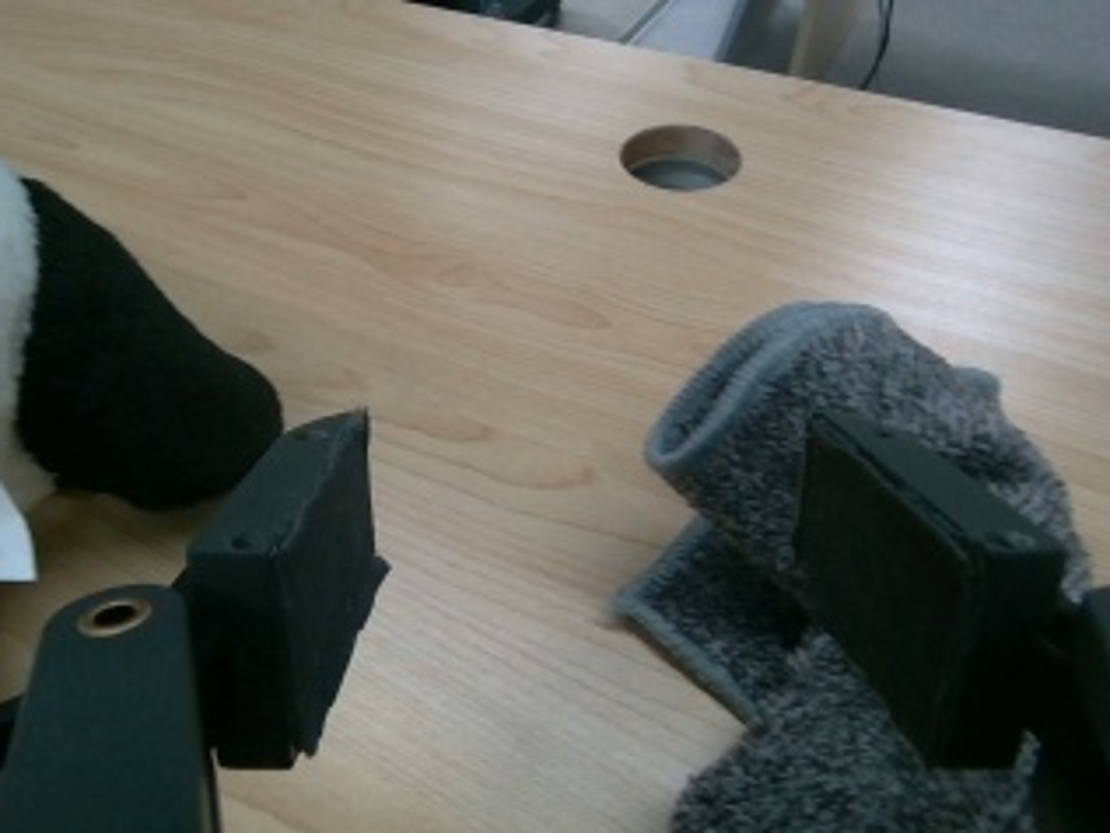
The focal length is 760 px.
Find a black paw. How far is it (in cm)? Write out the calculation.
Pixel: (124, 383)
Edges: (22, 446), (162, 295)
Apparent size = √((162 - 22)² + (446 - 295)²) = 206 px
Physical size ≈ 4.8 cm
Depth = focal length × physical size / apparent size = 760 × 4.8 / 206 = 17.7 cm
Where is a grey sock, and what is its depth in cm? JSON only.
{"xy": [754, 446], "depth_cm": 14.8}
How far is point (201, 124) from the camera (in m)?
0.348
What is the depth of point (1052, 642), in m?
0.067
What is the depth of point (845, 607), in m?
0.088
